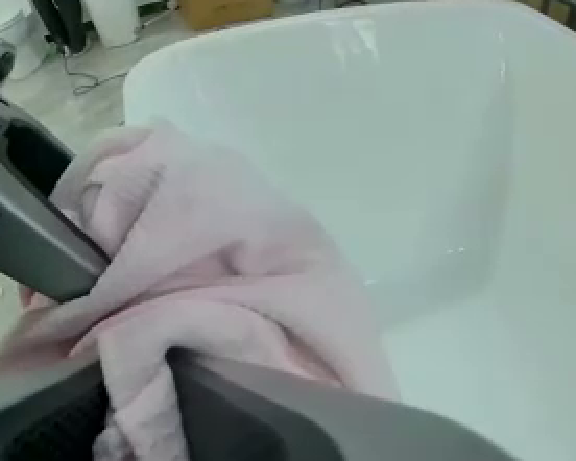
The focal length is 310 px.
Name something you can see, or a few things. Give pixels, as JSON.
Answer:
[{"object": "cloth", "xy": [201, 234]}]

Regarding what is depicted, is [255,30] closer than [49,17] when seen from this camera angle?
Yes

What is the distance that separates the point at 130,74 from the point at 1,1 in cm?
260.9

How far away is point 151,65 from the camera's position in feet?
1.082

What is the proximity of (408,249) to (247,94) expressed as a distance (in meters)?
0.435

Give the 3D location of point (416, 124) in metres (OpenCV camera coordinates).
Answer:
(0.221, -0.168, 0.541)

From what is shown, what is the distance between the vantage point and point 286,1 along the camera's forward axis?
212.4 cm

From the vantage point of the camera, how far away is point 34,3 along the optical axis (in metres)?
1.311

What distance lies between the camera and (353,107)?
48.1 cm

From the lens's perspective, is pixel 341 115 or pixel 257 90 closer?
pixel 257 90

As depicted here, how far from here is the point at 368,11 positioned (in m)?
0.426

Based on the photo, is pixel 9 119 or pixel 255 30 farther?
pixel 255 30

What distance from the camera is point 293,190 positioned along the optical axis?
50.8cm

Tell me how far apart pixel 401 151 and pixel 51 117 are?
1629 mm

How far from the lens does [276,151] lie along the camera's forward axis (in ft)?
1.525

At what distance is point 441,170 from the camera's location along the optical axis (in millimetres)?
606

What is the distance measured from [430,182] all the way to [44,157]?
0.617 metres

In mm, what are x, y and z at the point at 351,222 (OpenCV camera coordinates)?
(110, -14, 582)
